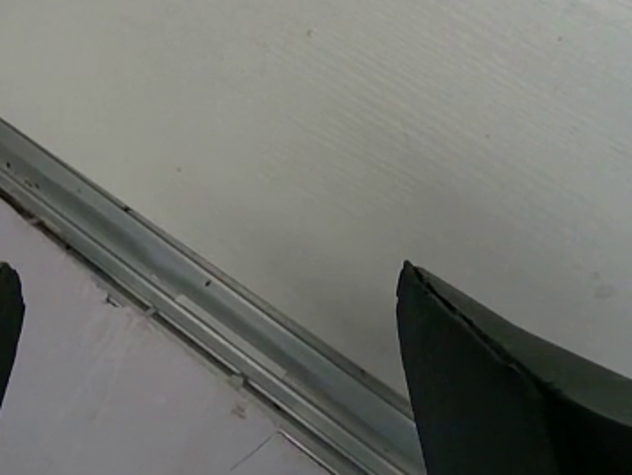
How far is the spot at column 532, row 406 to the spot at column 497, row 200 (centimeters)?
That's roughly 25.0 cm.
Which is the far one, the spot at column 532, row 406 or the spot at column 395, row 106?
The spot at column 395, row 106 is further away.
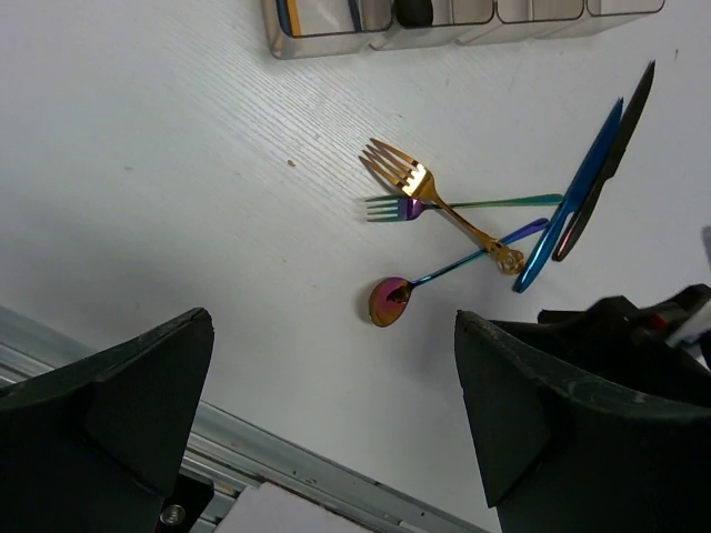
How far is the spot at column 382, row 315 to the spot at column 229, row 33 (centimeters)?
That's roughly 25.1 cm.
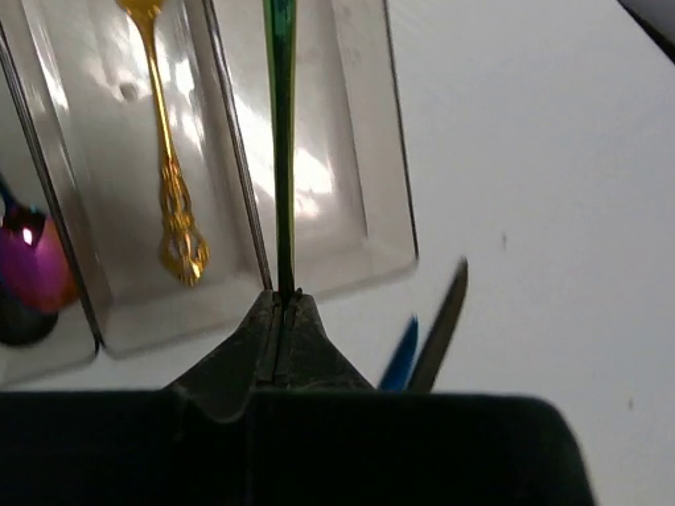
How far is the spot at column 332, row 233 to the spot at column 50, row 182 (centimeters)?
That's roughly 15.5 cm.
